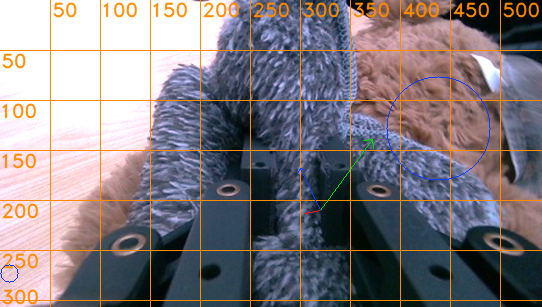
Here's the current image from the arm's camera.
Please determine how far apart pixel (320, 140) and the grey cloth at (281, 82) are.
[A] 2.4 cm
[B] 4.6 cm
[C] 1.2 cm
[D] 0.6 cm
[A]
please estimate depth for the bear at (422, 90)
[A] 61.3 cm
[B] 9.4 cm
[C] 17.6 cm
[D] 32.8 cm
[C]
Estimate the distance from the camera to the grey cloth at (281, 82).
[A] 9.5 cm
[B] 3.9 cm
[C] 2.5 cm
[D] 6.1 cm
[A]
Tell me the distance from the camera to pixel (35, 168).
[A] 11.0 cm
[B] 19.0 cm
[B]
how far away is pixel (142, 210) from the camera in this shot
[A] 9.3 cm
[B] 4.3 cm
[A]
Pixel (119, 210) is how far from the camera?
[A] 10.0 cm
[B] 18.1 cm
[B]
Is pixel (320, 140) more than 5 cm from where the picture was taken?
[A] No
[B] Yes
[B]
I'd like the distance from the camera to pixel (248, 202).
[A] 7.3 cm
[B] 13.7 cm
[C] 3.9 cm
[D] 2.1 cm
[A]
